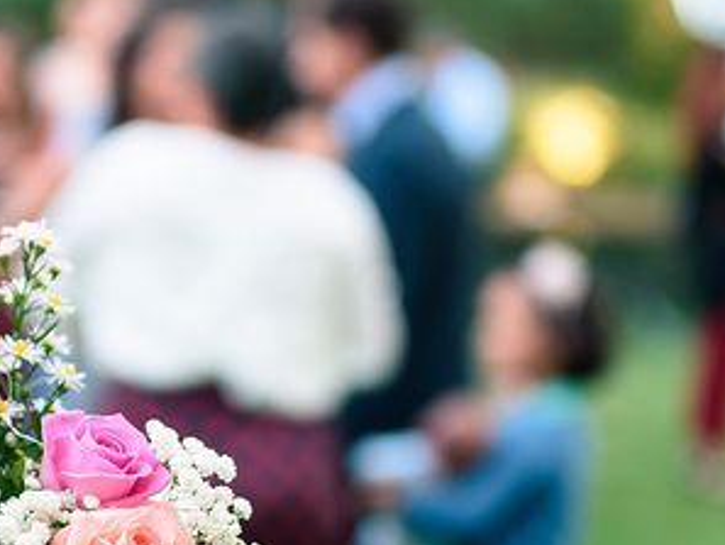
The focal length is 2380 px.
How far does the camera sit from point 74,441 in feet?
6.42

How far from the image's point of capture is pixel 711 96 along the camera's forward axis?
34.9 feet

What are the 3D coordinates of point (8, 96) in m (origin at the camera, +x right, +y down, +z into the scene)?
(-1.28, -0.64, 8.57)

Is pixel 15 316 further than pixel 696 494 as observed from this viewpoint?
No

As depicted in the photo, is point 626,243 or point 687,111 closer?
point 687,111

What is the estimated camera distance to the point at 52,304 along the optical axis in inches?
82.5

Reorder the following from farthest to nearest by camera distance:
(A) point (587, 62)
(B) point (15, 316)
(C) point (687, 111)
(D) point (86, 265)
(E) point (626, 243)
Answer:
(A) point (587, 62)
(E) point (626, 243)
(C) point (687, 111)
(D) point (86, 265)
(B) point (15, 316)

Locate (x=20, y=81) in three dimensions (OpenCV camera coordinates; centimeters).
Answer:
(-124, -69, 857)

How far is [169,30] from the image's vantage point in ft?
16.4

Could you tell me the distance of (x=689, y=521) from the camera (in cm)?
1024

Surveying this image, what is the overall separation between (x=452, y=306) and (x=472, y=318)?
13 cm

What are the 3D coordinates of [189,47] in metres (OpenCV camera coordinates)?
(-0.33, -0.42, 4.48)

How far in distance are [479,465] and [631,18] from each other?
2431 cm

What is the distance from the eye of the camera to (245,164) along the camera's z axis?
4310 mm

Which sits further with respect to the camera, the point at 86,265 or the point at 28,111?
the point at 28,111

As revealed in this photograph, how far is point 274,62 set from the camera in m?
4.40

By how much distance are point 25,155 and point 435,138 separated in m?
2.32

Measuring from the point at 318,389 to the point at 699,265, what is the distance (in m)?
6.86

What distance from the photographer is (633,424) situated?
13243 mm

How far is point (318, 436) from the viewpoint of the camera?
4.39m

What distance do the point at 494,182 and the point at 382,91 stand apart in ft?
50.8

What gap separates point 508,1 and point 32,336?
2147 centimetres

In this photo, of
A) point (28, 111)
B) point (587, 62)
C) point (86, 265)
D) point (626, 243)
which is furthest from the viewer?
point (587, 62)
